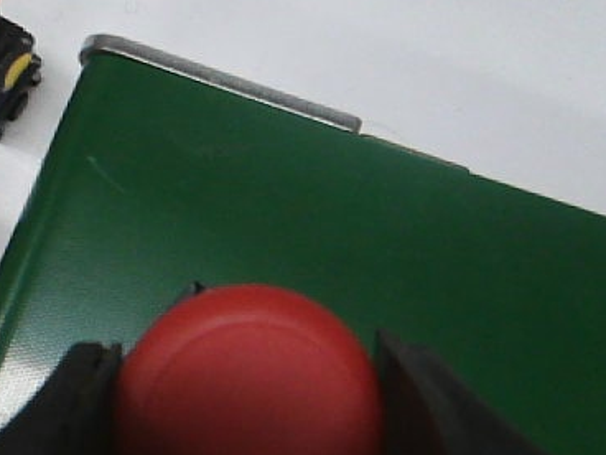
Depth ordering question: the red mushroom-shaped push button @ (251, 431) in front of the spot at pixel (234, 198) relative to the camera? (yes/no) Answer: yes
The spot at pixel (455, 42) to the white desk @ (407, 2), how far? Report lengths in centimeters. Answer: 2.5 centimeters
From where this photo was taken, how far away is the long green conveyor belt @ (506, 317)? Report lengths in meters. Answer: 0.219 meters
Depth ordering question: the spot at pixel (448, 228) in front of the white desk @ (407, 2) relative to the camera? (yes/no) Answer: yes
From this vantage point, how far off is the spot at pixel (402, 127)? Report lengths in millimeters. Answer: 307 millimeters
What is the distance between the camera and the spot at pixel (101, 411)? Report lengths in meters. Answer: 0.105 meters
